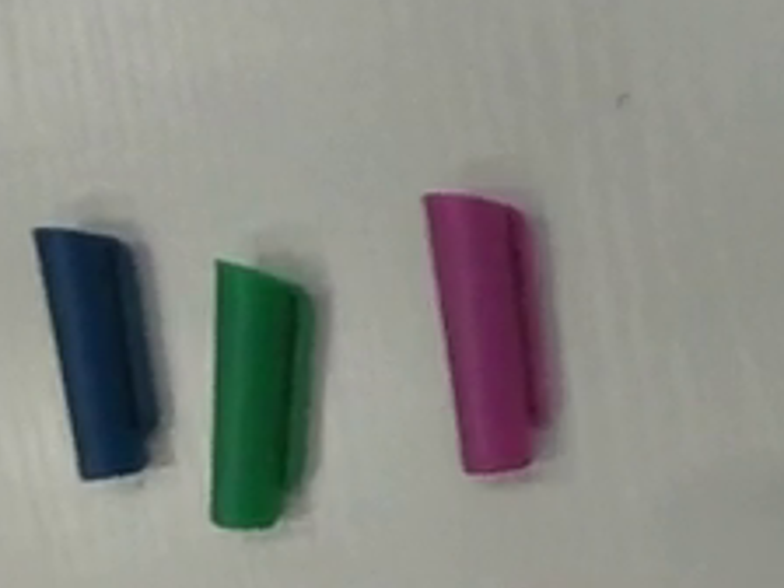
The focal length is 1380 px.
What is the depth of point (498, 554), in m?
0.215
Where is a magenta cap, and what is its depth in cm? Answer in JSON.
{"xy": [481, 236], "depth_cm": 20.1}
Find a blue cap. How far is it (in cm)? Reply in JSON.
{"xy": [92, 285], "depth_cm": 22.1}
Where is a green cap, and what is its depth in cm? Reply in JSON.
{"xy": [264, 313], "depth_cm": 21.2}
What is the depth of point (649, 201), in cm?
20.1
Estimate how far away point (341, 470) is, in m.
0.220
